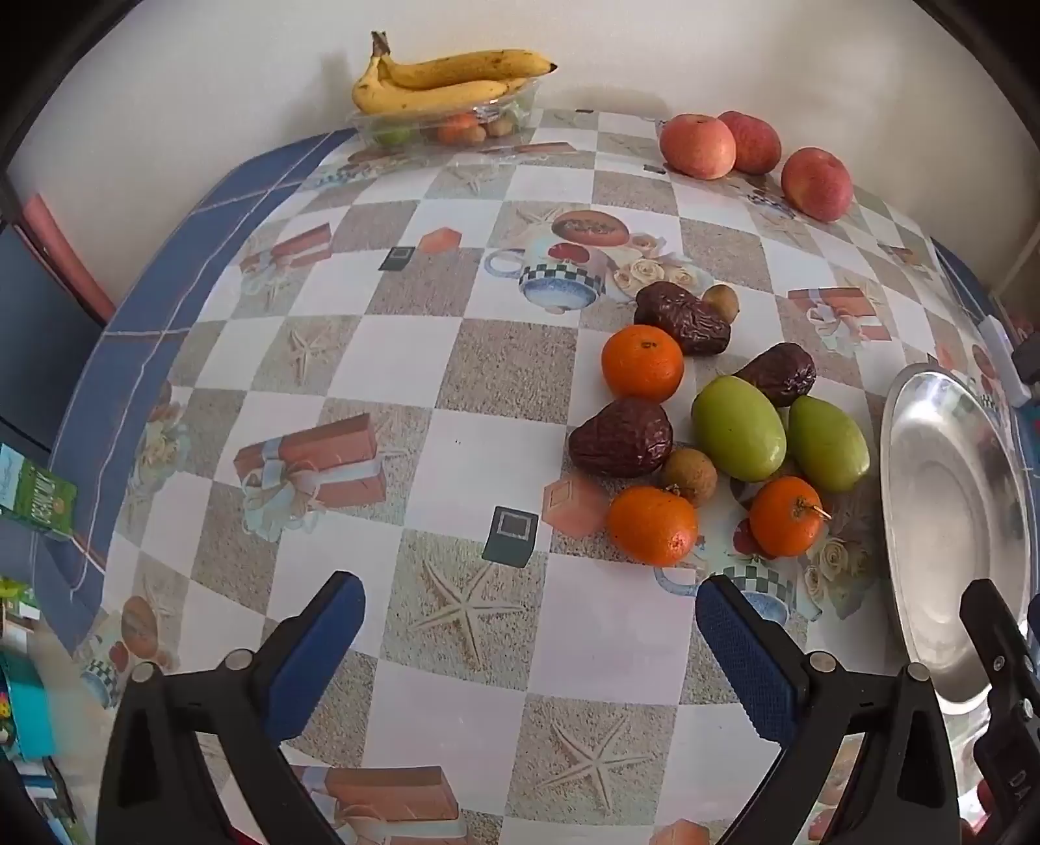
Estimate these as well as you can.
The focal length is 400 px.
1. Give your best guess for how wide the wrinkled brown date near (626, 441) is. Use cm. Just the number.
4.2
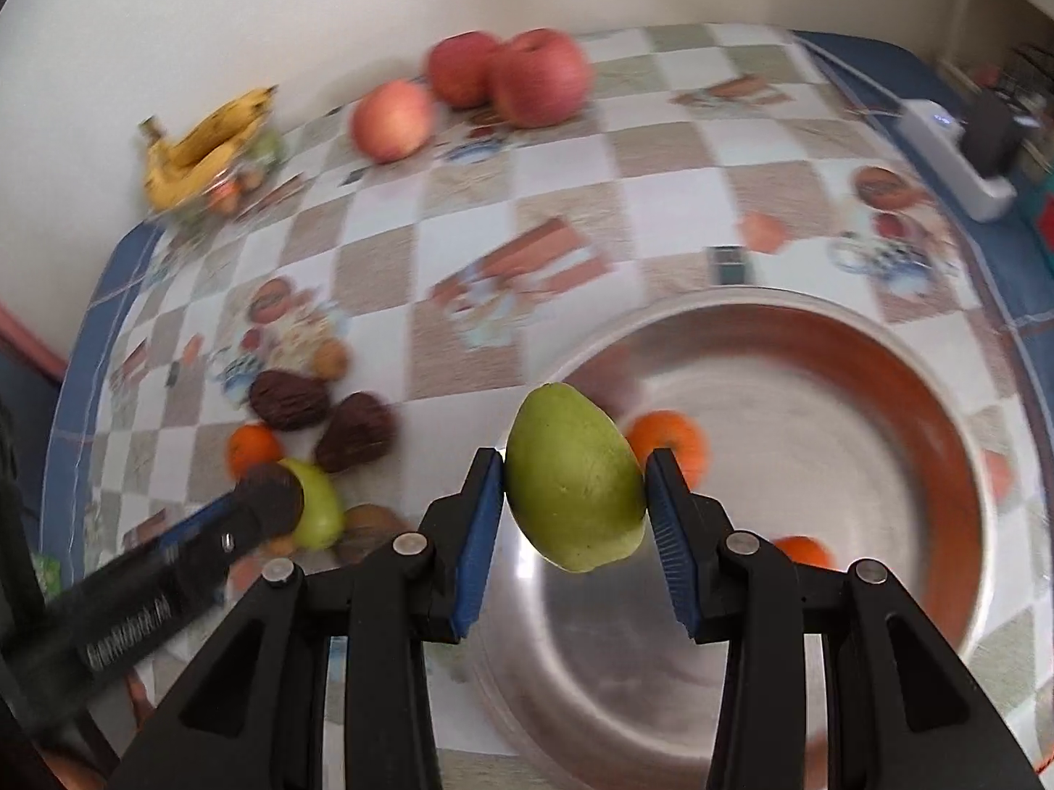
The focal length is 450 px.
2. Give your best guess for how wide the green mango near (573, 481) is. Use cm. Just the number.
3.6
